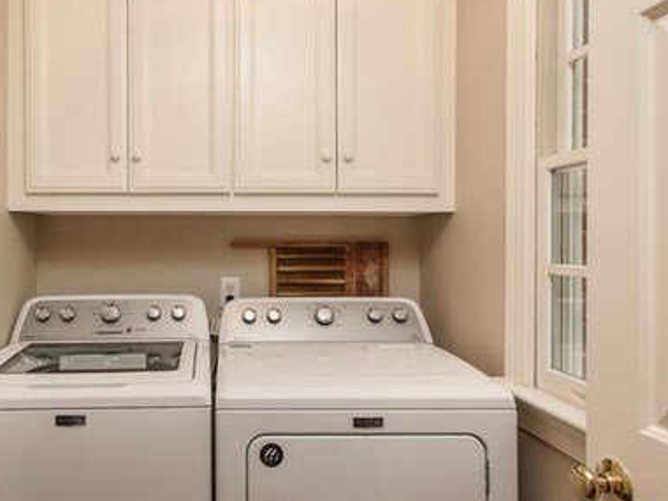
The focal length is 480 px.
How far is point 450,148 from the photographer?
5.89 ft

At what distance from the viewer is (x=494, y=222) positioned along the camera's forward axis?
1.56m

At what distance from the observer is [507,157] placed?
148cm

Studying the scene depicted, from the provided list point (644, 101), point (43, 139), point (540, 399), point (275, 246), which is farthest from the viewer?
point (275, 246)

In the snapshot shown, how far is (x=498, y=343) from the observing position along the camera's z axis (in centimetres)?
153

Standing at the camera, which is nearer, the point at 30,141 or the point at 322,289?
the point at 30,141

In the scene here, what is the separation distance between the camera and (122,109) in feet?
5.20

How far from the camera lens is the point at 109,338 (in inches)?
63.8

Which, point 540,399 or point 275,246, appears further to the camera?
point 275,246

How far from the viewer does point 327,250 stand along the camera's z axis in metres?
2.07

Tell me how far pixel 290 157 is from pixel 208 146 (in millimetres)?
291

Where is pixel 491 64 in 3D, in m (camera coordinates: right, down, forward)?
(0.46, -0.56, 1.57)

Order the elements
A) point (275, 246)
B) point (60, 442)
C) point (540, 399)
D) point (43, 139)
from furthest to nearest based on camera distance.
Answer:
point (275, 246), point (43, 139), point (540, 399), point (60, 442)

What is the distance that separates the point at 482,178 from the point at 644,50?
851 mm

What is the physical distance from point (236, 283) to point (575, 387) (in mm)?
1235

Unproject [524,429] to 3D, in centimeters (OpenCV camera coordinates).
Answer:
(50, 49, 139)

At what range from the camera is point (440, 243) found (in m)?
1.95

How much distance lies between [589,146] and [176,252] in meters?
1.55

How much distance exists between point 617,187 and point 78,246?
1854mm

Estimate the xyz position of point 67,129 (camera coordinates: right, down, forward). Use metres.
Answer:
(-0.92, -0.42, 1.57)

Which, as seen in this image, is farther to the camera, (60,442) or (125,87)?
(125,87)

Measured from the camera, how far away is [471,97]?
1.69m

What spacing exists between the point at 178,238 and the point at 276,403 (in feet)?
3.44
